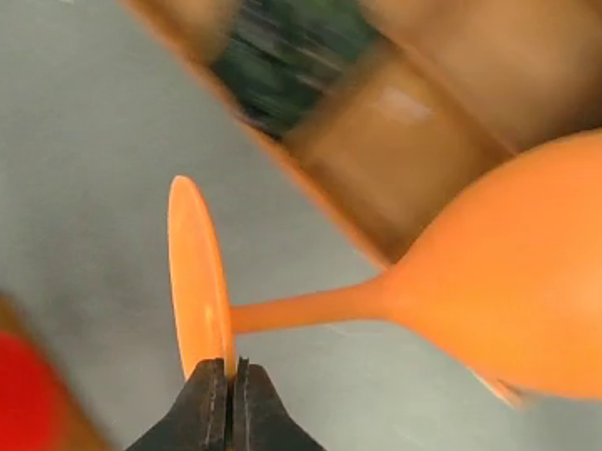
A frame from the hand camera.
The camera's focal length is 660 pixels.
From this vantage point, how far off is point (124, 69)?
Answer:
About 17.3 inches from the camera.
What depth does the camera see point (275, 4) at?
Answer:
Close to 14.0 inches.
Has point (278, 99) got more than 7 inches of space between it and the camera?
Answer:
yes
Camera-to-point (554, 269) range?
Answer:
Around 6.4 inches.
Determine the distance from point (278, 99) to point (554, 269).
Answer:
Somewhere around 9.2 inches.
